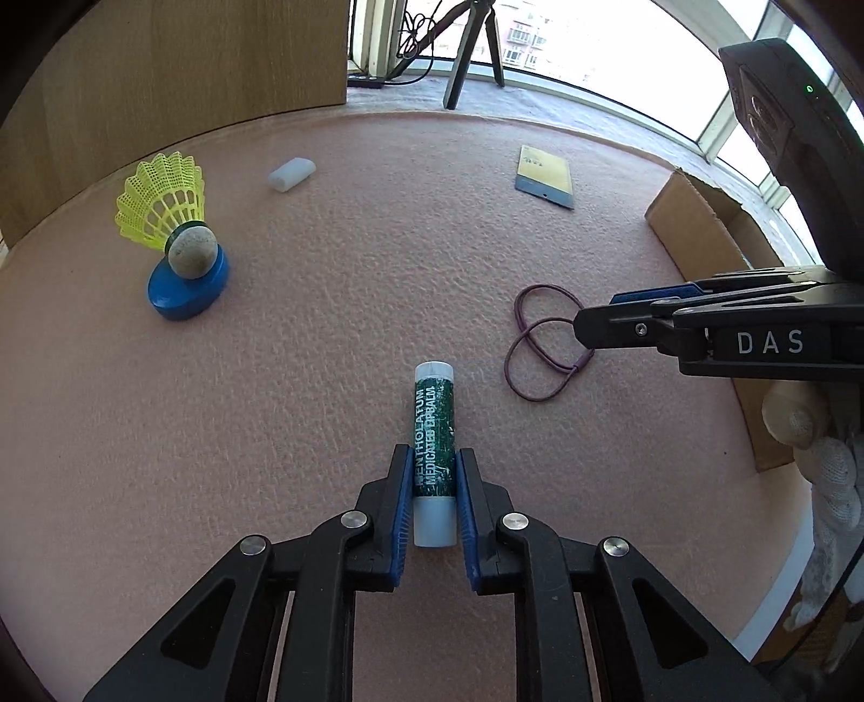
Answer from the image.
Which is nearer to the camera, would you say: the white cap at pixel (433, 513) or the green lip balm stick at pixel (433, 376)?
the white cap
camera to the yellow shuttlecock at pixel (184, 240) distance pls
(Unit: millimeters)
~111 mm
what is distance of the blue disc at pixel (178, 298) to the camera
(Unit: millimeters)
~127 mm
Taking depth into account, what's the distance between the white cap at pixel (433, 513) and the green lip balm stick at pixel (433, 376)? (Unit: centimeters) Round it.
~5 cm
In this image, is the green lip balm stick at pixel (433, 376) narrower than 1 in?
yes
